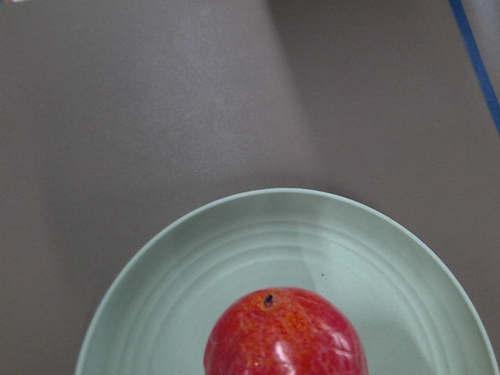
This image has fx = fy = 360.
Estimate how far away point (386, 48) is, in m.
0.27
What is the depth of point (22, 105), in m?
0.24
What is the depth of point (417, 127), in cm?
26.0
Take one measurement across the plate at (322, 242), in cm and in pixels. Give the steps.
Real size ≈ 19.0 cm
Opposite edges: (114, 281), (457, 281)
Apparent size = 457 - 114 = 343 px
